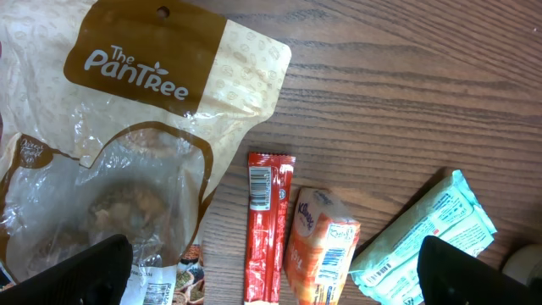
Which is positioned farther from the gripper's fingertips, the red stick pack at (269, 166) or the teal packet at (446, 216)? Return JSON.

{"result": "teal packet"}

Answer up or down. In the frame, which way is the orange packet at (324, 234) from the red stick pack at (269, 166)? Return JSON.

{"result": "down"}

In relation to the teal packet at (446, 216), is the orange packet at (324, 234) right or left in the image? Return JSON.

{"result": "left"}

